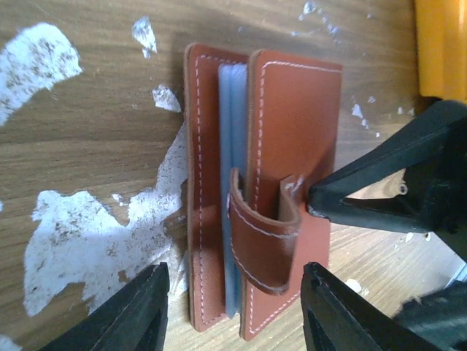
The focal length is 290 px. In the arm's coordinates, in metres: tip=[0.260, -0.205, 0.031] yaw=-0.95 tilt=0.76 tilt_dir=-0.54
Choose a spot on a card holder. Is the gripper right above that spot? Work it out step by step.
Card holder: at (294, 91)
Spot straight below the gripper: (212, 268)
Error right in the picture: about 0.022 m
Error up in the picture: about 0.063 m
Picture right, in the arm's axes = (cos(yaw), sin(yaw)) = (cos(-0.95), sin(-0.95)) = (0.582, -0.813)
Picture up, in the arm's axes = (-sin(yaw), cos(yaw)) = (0.813, 0.582)
Move = error right * picture right + error up * picture up = 0.022 * (0.582, -0.813) + 0.063 * (0.813, 0.582) = (0.064, 0.019) m
Goal = tip + move = (0.260, -0.205) + (0.064, 0.019) = (0.324, -0.186) m
Length of the move = sqrt(0.064^2 + 0.019^2) = 0.067 m
Lined up (within 0.02 m)? 0.067 >= 0.02, so no
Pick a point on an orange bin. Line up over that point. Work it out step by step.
Orange bin: at (441, 31)
Spot straight below the gripper: (212, 268)
Error right in the picture: about 0.180 m
Error up in the picture: about 0.113 m
Picture right, in the arm's axes = (cos(yaw), sin(yaw)) = (cos(-0.95), sin(-0.95)) = (0.582, -0.813)
Picture up, in the arm's axes = (-sin(yaw), cos(yaw)) = (0.813, 0.582)
Move = error right * picture right + error up * picture up = 0.180 * (0.582, -0.813) + 0.113 * (0.813, 0.582) = (0.197, -0.081) m
Goal = tip + move = (0.260, -0.205) + (0.197, -0.081) = (0.457, -0.286) m
Length of the move = sqrt(0.197^2 + (-0.081)^2) = 0.213 m
Lined up before moving (within 0.02 m)? 0.213 >= 0.02, so no
